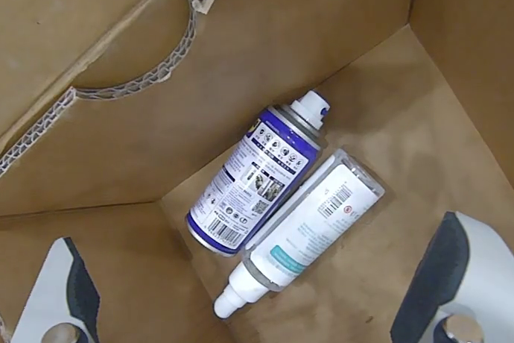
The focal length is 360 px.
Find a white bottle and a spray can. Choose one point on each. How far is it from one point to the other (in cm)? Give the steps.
White bottle: at (341, 189), depth ≈ 20.8 cm
Spray can: at (281, 145), depth ≈ 21.3 cm
Offset in the image plane ≈ 4.3 cm
Depth offset = 21.3 - 20.8 = 0.5 cm
Total distance = √(offset in the image plane² + depth offset²) = √(4.3² + 0.5²) = 4.3 cm
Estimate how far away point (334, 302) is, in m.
0.25
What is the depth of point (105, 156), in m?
0.18
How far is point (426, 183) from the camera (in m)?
0.23
